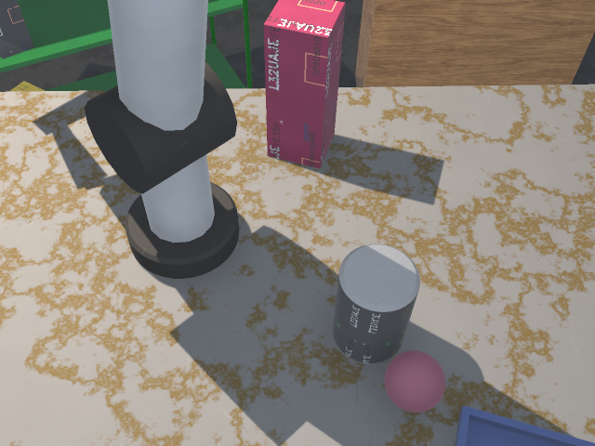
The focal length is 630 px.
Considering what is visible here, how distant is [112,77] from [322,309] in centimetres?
132.5

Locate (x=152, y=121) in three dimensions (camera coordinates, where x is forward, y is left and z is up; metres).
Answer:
(0.535, 0.123, 0.087)

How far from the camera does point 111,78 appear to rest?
1764 mm

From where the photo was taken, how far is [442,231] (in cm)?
74.0

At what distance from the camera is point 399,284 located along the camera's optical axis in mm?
562

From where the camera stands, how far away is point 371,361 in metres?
0.62

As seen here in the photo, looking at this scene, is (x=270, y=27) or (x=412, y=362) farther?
(x=270, y=27)

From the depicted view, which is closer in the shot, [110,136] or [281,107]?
[110,136]

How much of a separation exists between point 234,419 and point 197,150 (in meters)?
0.26

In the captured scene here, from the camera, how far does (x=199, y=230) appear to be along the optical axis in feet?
2.23

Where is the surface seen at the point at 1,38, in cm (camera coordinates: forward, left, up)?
(133.1, 62.8, 39.2)

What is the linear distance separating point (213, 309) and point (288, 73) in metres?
0.27

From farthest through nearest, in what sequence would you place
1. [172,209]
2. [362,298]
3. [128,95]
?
1. [172,209]
2. [362,298]
3. [128,95]

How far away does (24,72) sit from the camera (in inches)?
87.76

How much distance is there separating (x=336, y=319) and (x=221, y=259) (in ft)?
0.51

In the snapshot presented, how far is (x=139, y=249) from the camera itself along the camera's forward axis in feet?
2.21

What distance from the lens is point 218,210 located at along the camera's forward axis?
70.9cm

